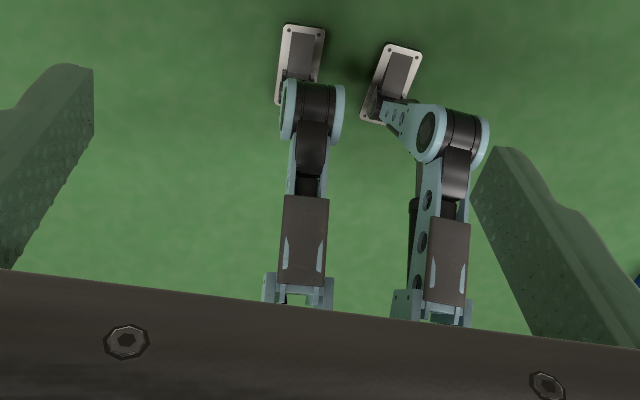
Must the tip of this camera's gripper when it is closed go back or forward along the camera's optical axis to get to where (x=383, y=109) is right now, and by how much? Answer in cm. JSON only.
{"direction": "forward", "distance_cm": 102.5}

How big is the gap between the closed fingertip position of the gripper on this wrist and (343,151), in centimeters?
122.6

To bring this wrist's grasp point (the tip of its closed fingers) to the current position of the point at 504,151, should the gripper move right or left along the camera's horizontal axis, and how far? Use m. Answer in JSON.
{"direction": "right", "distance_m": 0.059}

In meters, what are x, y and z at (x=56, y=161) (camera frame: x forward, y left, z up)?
(0.118, 0.058, 0.009)

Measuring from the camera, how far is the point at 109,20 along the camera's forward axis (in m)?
1.15

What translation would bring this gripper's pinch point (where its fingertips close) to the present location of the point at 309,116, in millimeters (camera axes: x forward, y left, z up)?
(624, 9, 104)

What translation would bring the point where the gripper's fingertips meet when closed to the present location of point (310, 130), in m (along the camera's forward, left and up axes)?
(0.624, 0.008, 0.084)

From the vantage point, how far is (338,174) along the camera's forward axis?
1411mm

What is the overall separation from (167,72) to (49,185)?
1185mm

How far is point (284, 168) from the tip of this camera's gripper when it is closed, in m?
1.25

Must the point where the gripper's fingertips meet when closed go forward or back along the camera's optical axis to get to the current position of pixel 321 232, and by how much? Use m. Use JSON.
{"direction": "forward", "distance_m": 0.591}

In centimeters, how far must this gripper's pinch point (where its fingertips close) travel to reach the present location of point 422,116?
75.7

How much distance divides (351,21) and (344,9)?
0.101ft

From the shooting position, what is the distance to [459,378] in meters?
0.06

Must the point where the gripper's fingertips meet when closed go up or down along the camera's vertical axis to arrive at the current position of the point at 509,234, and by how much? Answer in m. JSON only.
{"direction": "down", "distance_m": 0.026}

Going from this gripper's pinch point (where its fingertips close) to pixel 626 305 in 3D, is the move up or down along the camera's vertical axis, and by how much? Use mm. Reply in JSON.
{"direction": "down", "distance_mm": 38}

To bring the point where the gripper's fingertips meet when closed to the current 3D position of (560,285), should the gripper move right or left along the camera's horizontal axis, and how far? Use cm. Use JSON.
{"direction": "right", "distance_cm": 5.8}

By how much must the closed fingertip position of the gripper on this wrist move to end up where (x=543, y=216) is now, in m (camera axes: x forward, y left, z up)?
(-0.024, -0.059, -0.021)

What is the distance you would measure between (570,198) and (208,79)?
1030mm

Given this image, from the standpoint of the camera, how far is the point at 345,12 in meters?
1.17
